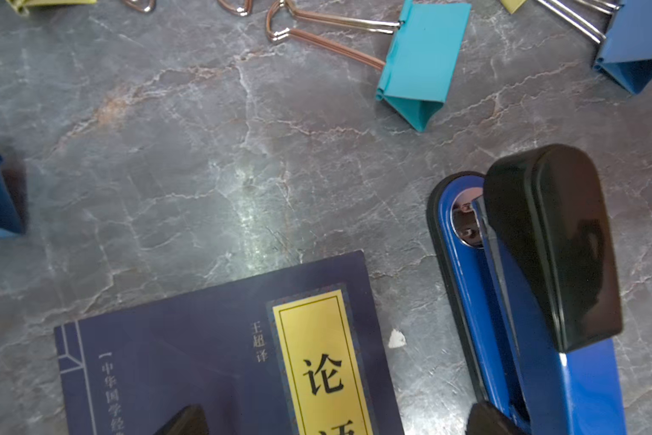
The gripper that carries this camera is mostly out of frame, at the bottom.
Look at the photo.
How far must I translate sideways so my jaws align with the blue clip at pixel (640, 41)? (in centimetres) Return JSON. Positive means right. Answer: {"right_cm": 16.6}
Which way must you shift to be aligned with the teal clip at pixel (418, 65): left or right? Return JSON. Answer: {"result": "right"}
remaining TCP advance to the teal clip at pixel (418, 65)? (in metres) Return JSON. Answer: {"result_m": 0.094}
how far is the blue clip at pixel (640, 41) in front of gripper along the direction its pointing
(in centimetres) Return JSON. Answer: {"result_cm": 12.6}
